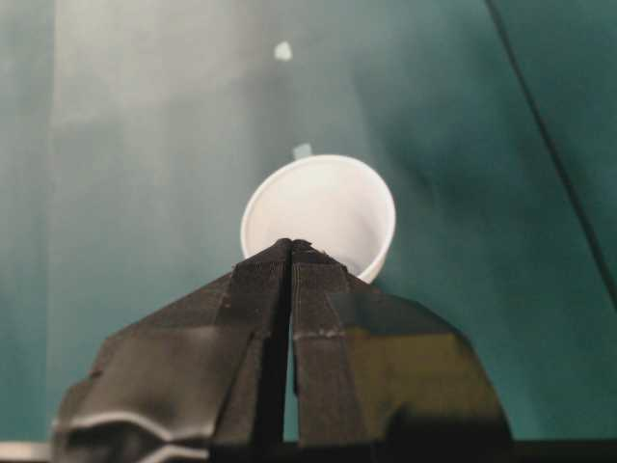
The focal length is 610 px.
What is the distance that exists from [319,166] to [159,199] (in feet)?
0.461

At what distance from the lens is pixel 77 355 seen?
14.91 inches

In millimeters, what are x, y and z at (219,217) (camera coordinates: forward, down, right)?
(401, -28, -67)

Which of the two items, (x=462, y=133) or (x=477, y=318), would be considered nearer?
(x=477, y=318)

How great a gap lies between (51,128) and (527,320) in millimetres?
374

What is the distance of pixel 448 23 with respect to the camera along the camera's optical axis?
430 mm

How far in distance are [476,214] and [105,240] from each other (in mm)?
246

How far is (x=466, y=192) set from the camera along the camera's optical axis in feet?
1.227

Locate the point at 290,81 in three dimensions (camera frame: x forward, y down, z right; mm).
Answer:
(437, -129, -22)

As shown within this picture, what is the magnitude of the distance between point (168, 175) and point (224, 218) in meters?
0.059

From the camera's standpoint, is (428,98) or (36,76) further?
(36,76)

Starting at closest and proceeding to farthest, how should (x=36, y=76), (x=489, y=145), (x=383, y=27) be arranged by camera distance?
1. (x=489, y=145)
2. (x=383, y=27)
3. (x=36, y=76)

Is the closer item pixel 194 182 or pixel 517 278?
pixel 517 278

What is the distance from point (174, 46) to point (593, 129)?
31.6 cm

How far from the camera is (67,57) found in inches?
19.42

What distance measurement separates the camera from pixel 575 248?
1.138ft

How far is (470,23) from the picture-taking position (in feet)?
1.399

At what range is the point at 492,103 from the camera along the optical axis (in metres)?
0.396

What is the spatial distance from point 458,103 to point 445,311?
146 millimetres

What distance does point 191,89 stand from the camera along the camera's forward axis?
452 millimetres

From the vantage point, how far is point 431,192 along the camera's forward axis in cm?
37.8

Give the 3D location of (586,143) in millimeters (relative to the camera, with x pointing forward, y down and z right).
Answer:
(372, -73, 165)

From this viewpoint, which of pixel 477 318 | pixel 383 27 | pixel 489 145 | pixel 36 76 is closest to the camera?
pixel 477 318
